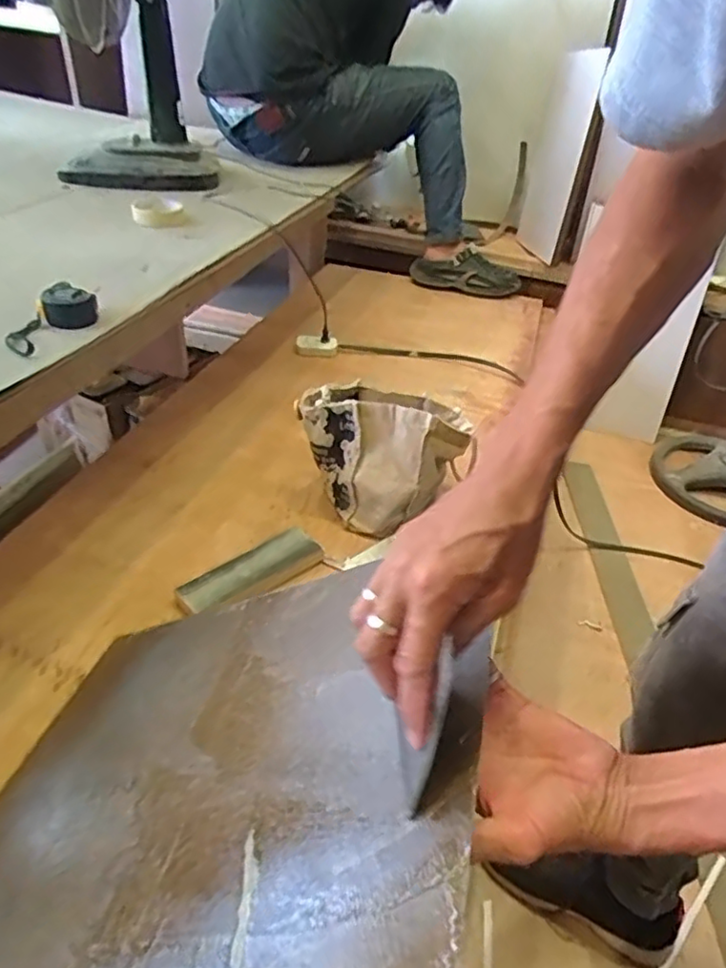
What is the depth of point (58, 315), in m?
0.69
